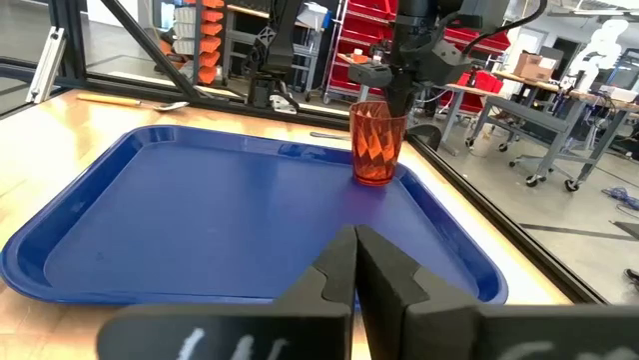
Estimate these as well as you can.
Supposing the image were spun a quarter turn four times, would the spoon at (105, 99) lie to the right or left of the cup at (377, 129)?
=> Left
If a push sent the cup at (377, 129) sliding away from the spoon at (105, 99), which direction would it head from the camera's viewpoint, left or right?
=> Right
